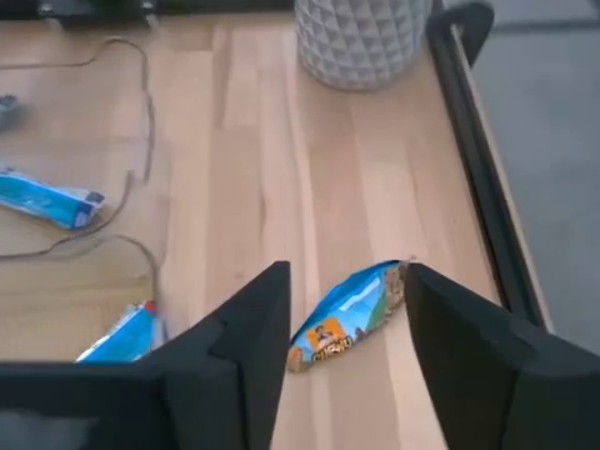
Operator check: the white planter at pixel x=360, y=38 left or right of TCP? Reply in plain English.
Relative to the gripper, the white planter at pixel x=360, y=38 is on the right.
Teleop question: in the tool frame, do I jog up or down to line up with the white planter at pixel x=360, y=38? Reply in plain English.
In the end effector's frame, the vertical direction toward the white planter at pixel x=360, y=38 is up.
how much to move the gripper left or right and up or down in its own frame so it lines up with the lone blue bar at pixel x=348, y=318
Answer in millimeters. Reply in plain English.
To line the gripper up with the lone blue bar at pixel x=348, y=318 in its own frame, it should move 18 millimeters to the right and 118 millimeters down.
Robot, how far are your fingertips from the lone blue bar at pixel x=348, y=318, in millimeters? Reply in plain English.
The distance from the fingertips to the lone blue bar at pixel x=348, y=318 is 205 millimeters.
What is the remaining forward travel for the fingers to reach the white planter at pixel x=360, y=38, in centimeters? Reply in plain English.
The gripper's remaining advance to be level with the white planter at pixel x=360, y=38 is 30.0 centimeters.
